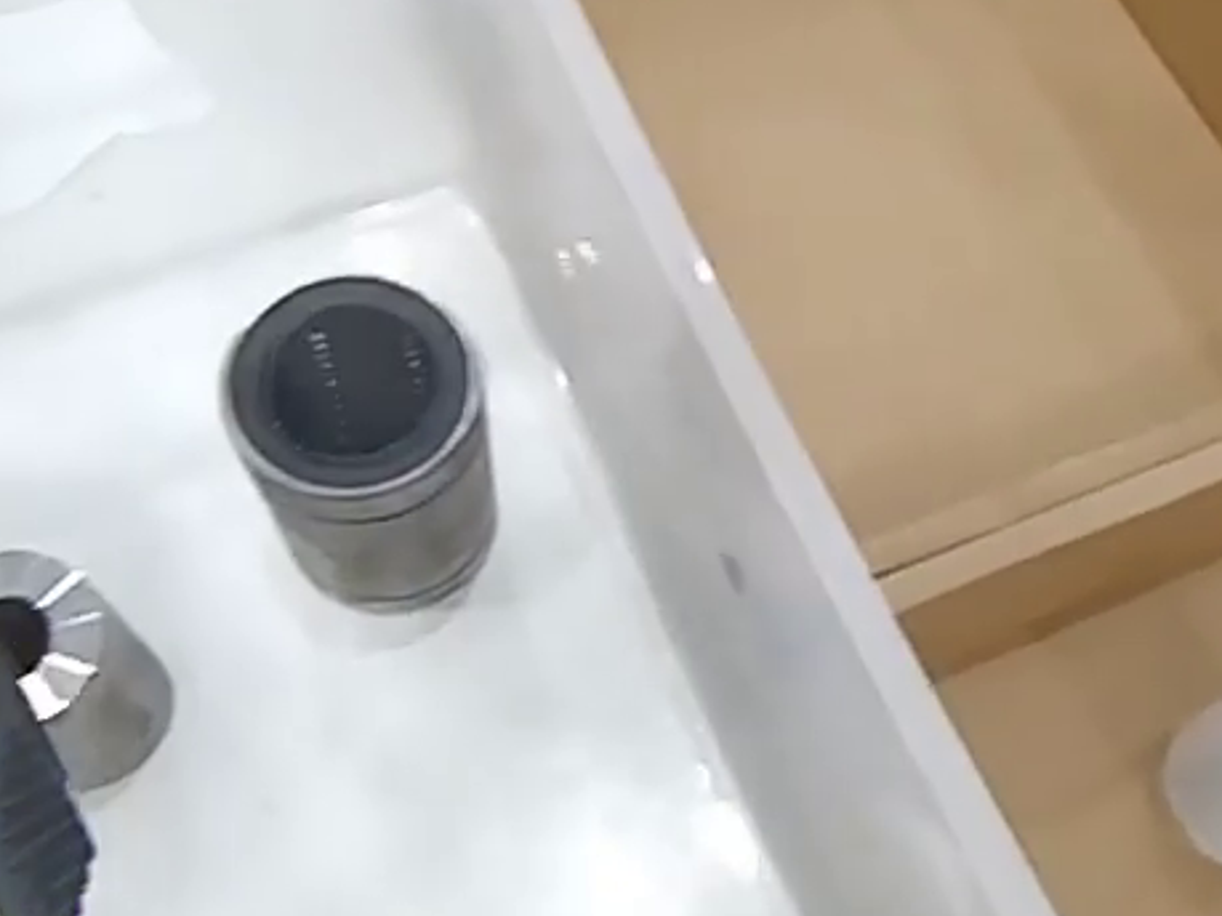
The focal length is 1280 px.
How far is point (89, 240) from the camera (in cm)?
31.4
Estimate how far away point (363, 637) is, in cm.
30.2
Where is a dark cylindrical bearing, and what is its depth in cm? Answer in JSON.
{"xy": [352, 379], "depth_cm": 27.0}
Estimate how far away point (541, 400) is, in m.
0.328
